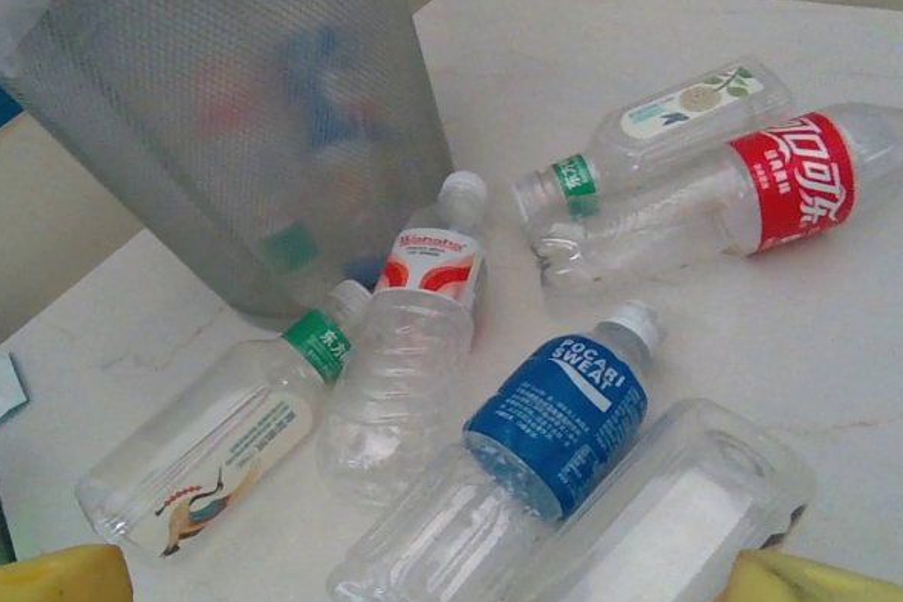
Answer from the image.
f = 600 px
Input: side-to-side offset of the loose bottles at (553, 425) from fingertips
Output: Something like 5.6 cm to the right.
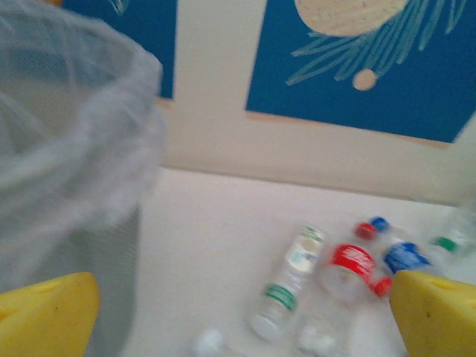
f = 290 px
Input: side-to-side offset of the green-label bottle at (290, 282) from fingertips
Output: Something like 5.9 cm to the right.
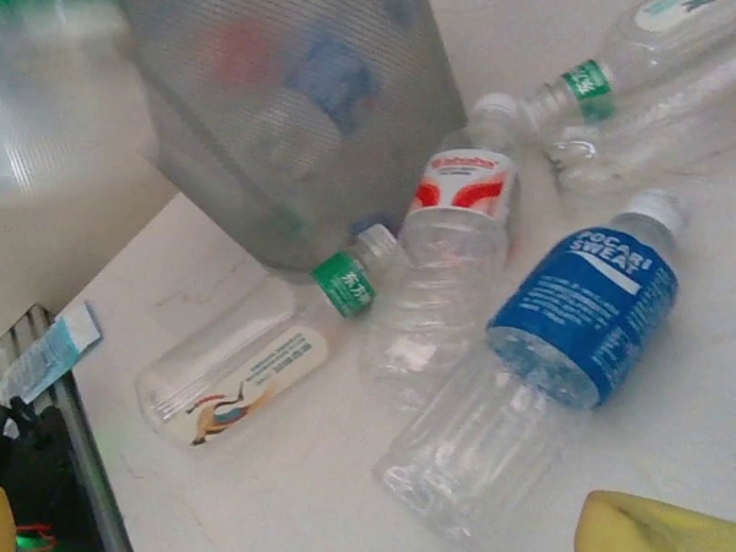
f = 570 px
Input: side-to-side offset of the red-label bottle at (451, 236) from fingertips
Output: Something like 9.3 cm to the right.
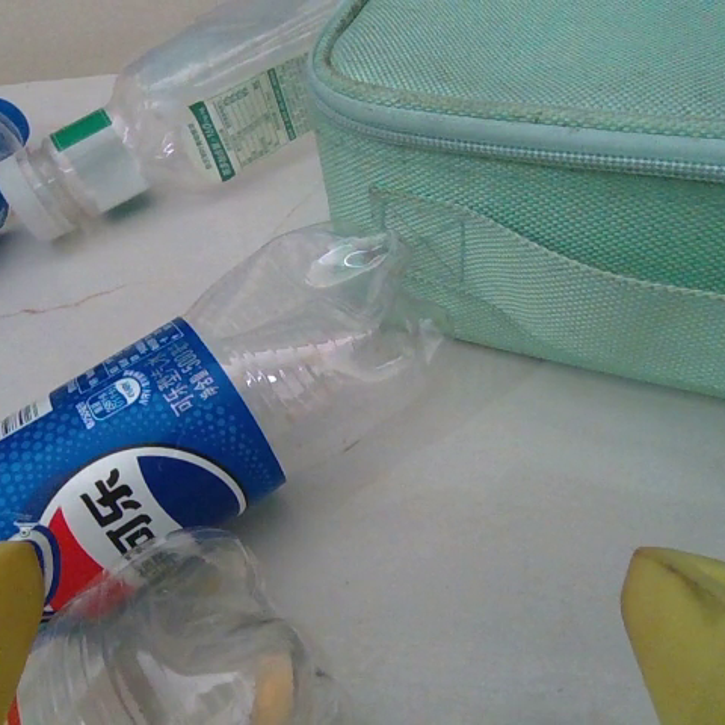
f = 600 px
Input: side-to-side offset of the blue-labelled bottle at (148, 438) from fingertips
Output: Something like 4.4 cm to the left.
